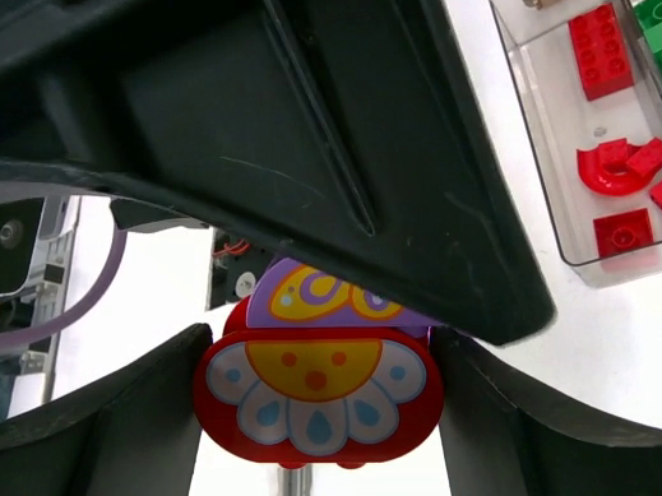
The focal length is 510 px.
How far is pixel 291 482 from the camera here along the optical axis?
0.439 metres

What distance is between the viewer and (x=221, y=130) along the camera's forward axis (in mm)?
90

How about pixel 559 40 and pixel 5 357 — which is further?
pixel 5 357

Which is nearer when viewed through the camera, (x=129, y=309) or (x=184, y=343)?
(x=184, y=343)

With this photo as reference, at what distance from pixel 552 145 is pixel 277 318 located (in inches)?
13.23

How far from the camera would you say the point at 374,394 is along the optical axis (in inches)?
4.54

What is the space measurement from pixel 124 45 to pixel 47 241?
0.917 meters

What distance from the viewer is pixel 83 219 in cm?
86.2

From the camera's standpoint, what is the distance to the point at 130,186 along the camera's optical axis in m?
0.086

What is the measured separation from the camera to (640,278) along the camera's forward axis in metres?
0.319

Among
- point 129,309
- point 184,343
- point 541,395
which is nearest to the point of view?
point 541,395

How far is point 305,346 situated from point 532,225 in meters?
0.306

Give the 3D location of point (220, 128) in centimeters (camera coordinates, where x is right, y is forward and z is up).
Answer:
(-2.0, 9.0, 2.1)

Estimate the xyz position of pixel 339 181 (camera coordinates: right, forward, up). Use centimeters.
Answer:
(0.2, 9.1, 1.2)

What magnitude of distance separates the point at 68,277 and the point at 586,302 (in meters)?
0.789

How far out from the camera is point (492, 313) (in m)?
0.089

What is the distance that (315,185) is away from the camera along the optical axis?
9.1 centimetres
